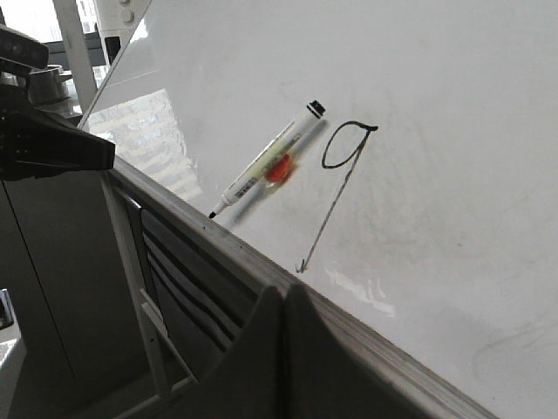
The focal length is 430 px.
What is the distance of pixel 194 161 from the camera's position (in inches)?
19.17

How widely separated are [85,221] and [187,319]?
2.052 ft

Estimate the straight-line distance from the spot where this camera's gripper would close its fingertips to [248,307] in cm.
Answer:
27.0

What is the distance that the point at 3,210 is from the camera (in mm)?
950

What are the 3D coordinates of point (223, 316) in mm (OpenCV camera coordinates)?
(-60, 119, 438)

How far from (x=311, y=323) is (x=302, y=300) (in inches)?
0.44

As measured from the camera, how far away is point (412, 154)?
29.2 centimetres

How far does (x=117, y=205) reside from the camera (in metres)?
0.714

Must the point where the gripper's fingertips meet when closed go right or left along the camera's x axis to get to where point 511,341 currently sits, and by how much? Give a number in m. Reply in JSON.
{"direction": "right", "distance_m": 0.112}

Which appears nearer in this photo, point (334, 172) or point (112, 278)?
point (334, 172)

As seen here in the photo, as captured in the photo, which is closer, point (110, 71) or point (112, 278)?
point (110, 71)

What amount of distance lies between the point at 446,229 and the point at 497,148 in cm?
5.6

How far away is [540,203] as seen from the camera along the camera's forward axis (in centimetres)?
22.8

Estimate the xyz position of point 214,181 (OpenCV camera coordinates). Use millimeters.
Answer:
(-70, -20, 442)

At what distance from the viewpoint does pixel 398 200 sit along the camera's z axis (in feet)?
0.941

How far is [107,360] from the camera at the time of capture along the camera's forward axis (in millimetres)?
1201

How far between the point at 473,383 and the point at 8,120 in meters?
0.342

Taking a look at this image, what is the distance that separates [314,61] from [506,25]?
170 millimetres

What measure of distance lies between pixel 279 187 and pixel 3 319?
1.164 ft

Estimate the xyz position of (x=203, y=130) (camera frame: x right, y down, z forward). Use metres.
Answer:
(-0.092, -0.082, 0.500)

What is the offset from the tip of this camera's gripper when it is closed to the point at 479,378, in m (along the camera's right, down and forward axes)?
(0.098, 0.057, 0.099)

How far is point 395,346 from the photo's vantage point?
9.83 inches

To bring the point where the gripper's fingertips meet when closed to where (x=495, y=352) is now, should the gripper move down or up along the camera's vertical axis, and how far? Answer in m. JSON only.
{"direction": "down", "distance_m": 0.044}

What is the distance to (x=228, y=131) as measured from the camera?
0.460 m

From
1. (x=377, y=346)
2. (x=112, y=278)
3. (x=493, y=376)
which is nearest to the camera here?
(x=493, y=376)

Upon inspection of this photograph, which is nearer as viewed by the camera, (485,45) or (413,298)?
(413,298)

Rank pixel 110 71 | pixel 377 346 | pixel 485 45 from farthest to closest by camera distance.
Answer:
pixel 110 71, pixel 485 45, pixel 377 346
